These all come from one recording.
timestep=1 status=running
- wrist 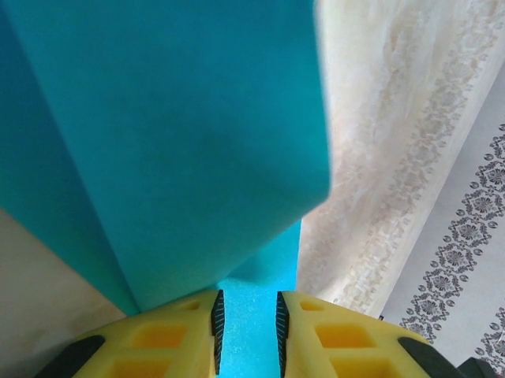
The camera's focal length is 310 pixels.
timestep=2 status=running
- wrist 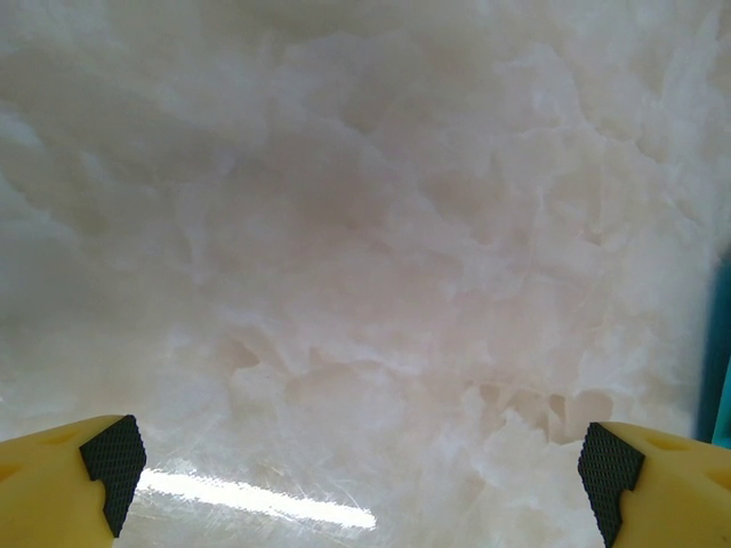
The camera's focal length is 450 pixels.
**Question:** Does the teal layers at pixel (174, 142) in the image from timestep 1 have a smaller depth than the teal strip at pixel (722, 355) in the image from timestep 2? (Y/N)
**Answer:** Y

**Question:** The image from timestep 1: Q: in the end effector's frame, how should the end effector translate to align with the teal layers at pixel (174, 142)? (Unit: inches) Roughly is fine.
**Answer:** 1 to the left and 2 up

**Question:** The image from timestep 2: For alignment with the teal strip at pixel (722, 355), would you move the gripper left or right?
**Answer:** right

